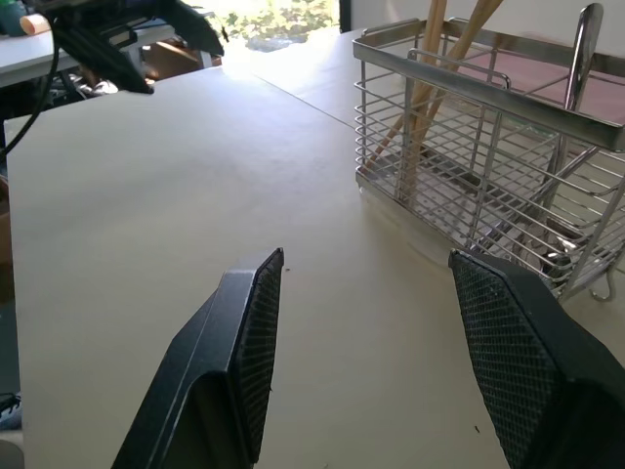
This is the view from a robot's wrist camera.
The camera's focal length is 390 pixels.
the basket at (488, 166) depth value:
23.9 cm
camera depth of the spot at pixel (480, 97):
20.5 cm
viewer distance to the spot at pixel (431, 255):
30.7 cm
